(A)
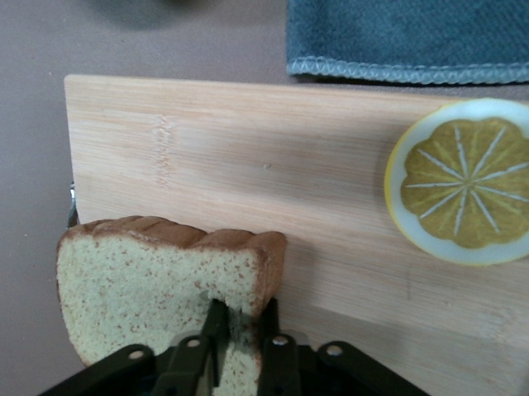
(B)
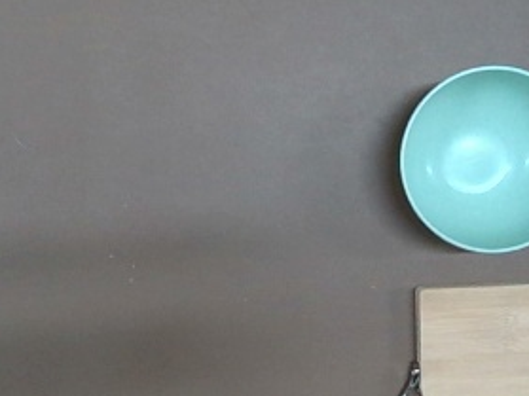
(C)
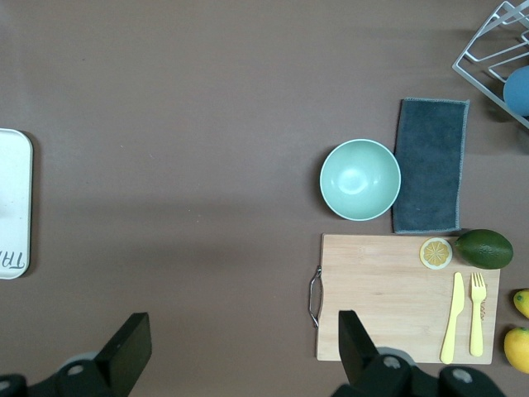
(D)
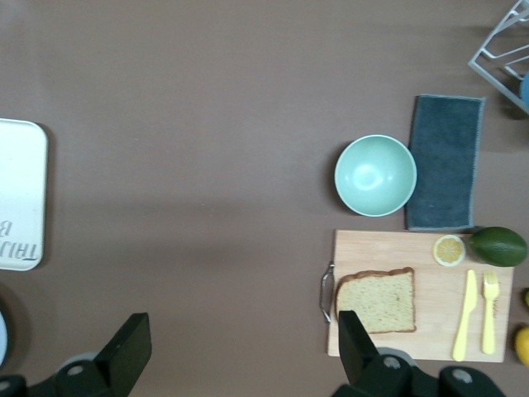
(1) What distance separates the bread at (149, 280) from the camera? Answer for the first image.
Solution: 6.3 inches, roughly.
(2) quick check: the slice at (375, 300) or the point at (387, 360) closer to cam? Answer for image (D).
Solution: The point at (387, 360) is in front.
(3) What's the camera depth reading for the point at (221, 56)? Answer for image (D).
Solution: 21.6 inches, roughly.
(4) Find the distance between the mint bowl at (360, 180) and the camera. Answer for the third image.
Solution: Roughly 22.1 inches from the viewpoint.
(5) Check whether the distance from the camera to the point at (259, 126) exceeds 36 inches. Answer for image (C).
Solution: no
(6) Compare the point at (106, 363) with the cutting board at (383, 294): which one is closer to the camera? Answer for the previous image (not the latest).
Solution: That would be the point at (106, 363).
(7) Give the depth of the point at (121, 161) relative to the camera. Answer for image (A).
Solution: The point at (121, 161) sits about 6.9 inches away.
